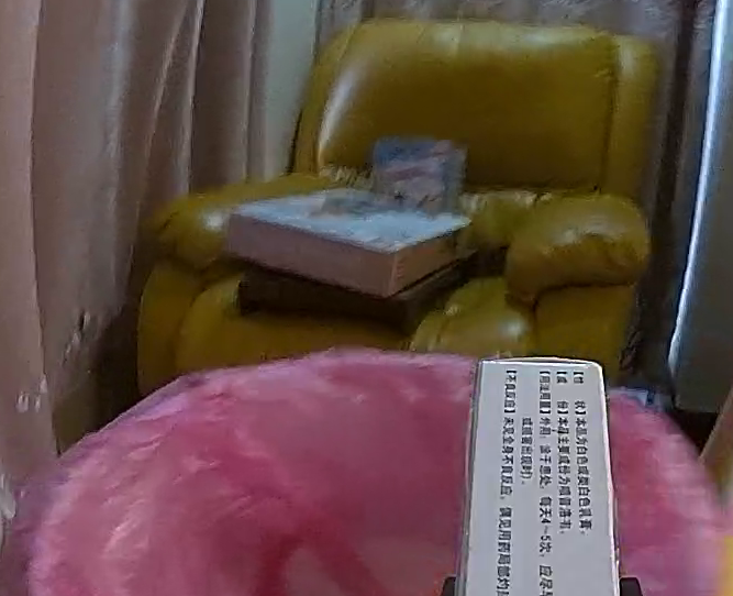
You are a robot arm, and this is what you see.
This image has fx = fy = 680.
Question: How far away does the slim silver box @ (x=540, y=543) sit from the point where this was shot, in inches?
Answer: It's 3.9 inches away.

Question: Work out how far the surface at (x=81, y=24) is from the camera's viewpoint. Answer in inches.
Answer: 41.1 inches from the camera.

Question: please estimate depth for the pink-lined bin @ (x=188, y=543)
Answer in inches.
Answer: It's roughly 11.3 inches from the lens.

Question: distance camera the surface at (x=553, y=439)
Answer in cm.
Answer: About 11.4 centimeters.

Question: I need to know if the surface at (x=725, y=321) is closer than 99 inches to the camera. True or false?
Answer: true

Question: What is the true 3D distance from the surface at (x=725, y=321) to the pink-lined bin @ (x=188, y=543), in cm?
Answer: Looks like 158.4 centimeters.

